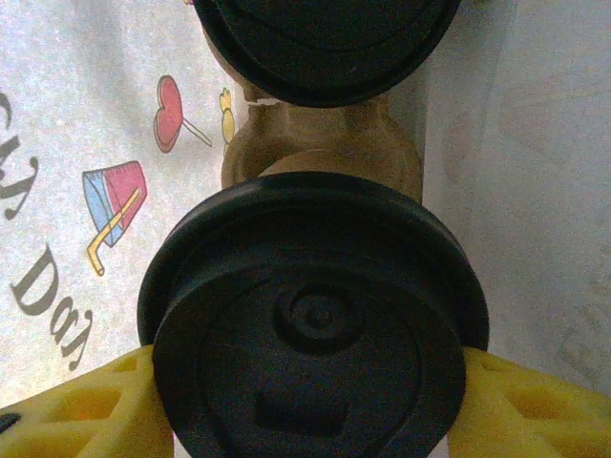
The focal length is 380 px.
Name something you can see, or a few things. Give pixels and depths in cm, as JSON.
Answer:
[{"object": "white paper bag", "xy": [86, 143], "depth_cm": 10.2}]

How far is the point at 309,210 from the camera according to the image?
7.8 centimetres

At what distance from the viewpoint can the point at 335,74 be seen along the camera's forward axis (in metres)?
0.121

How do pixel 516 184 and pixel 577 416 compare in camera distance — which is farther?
pixel 516 184

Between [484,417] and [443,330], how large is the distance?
0.75 inches

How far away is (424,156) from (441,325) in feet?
0.442

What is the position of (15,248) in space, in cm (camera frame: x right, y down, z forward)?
(-6.2, 0.3, 7.9)

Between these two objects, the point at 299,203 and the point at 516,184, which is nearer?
the point at 299,203

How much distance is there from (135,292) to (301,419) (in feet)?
0.230

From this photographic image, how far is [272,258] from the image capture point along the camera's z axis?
0.227ft

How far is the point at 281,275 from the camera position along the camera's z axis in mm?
69

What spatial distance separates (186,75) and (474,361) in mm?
154

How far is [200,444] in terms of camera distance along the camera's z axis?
0.089 meters

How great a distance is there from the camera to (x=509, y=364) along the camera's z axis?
0.080 m

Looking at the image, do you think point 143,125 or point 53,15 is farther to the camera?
point 143,125

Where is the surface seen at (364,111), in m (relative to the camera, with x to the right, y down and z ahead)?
(0.029, -0.061, 0.186)

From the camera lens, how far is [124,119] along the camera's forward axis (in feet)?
0.392

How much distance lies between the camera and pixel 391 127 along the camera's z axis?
0.620 ft
